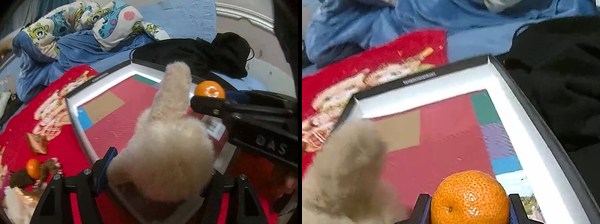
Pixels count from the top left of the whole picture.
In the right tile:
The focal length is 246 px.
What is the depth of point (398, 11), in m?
0.744
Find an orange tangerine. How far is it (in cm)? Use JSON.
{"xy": [470, 212], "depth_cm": 9.7}
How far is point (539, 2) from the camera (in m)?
0.679
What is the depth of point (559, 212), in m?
0.157
